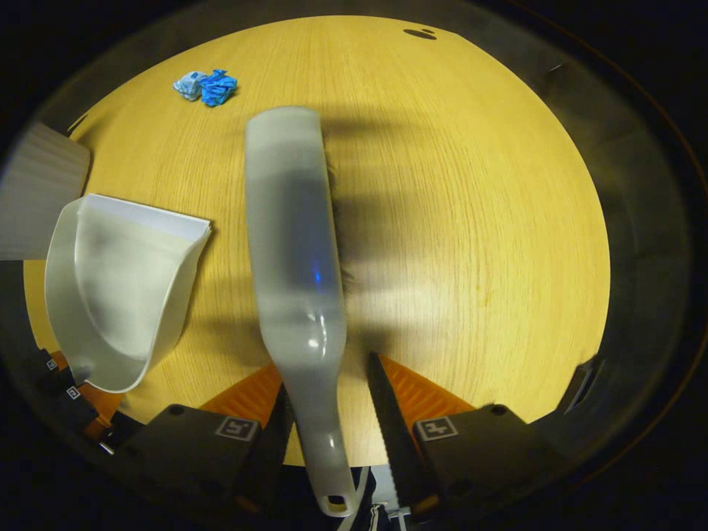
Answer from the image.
(1) Say whether the spot at pixel x=279, y=259 sits closer to the lens than the spot at pixel x=472, y=251 does. Write 1 for yes and 0 for no.
Solution: 1
(2) The spot at pixel x=234, y=406 is it farther from camera than the spot at pixel x=348, y=347? Write 1 for yes and 0 for no.
Solution: 0
(3) Could you estimate how far the spot at pixel x=431, y=175 is from the camera?
Solution: 14.7 cm
(4) What's the camera's distance to the spot at pixel x=150, y=145?
Solution: 13.3 cm
